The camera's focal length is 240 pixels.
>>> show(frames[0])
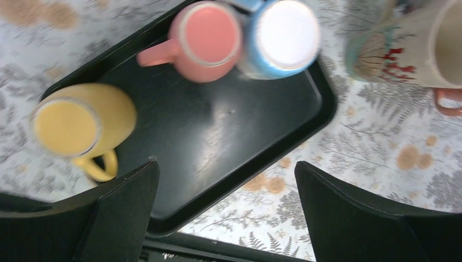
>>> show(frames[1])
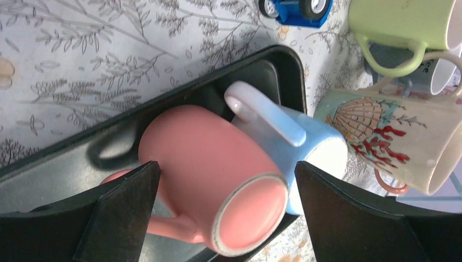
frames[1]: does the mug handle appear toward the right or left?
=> right
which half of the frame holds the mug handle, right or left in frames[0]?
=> left
